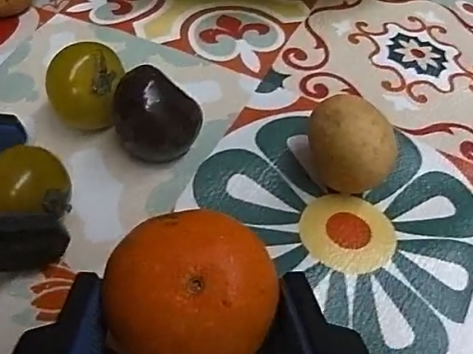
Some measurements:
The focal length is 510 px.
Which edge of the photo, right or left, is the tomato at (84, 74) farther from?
right
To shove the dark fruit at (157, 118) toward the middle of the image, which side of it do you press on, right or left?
left
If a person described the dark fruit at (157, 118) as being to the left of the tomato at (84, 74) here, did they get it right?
no
